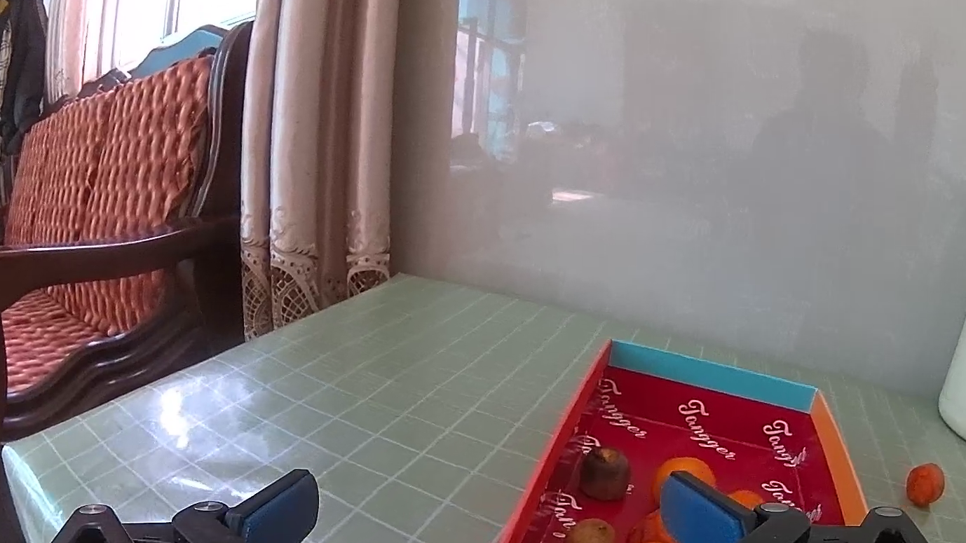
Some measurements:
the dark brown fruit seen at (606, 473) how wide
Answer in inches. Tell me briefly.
The physical width of the dark brown fruit seen at (606, 473) comes out to 1.1 inches.

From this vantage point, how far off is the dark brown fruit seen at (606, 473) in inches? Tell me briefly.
Measured from the camera, the dark brown fruit seen at (606, 473) is 11.4 inches away.

